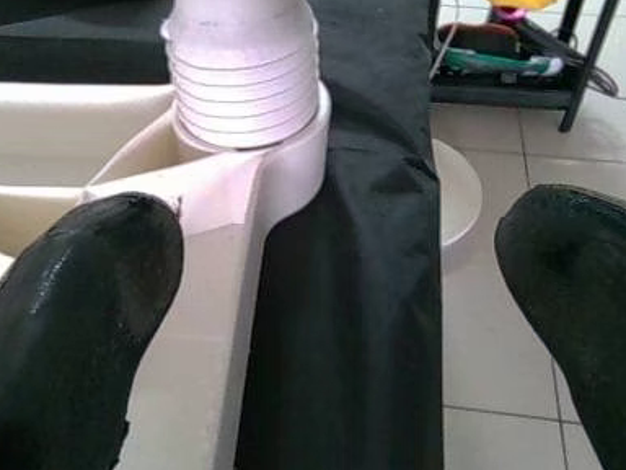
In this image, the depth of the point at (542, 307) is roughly 0.095 meters.
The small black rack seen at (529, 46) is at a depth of 1.145 meters.
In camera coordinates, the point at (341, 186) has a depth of 0.293 meters.
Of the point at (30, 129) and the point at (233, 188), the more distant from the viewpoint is the point at (30, 129).
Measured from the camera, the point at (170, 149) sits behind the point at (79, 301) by 0.183 meters.
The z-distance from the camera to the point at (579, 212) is 0.084 meters.
